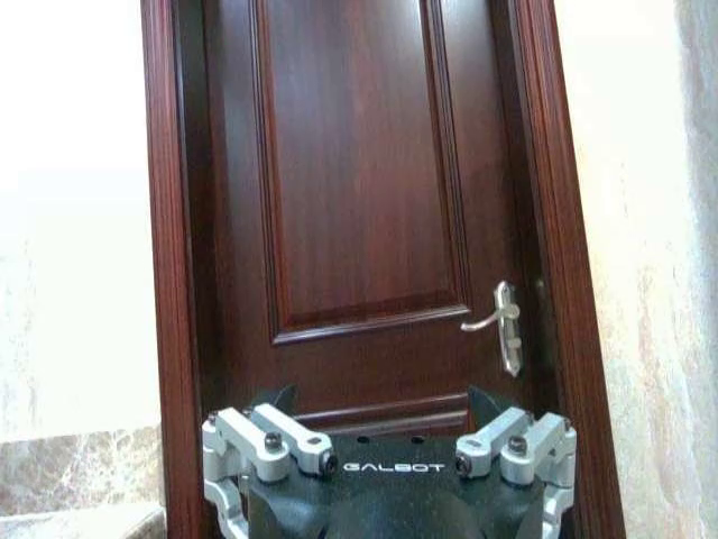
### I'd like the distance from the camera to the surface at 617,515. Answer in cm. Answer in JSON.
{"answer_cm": 60.1}

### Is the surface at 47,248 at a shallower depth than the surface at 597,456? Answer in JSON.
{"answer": false}

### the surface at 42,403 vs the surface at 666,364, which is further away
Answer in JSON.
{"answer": "surface at 42,403"}

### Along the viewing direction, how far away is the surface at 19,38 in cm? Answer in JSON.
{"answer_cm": 86.0}

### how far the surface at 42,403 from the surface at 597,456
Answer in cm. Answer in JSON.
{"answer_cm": 108.4}

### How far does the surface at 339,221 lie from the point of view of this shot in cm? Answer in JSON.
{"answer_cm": 82.0}

